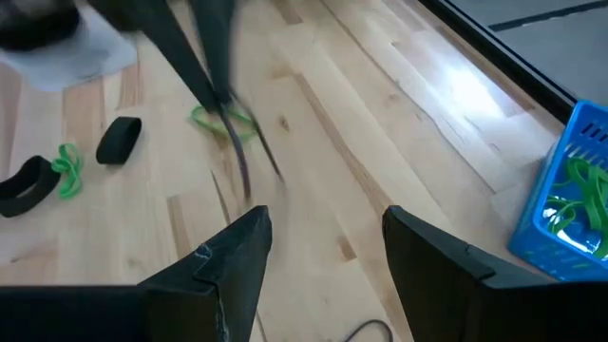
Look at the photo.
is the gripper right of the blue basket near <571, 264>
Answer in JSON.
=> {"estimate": false}
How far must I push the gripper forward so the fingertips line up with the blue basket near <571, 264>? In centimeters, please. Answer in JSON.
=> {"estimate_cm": 7.2}
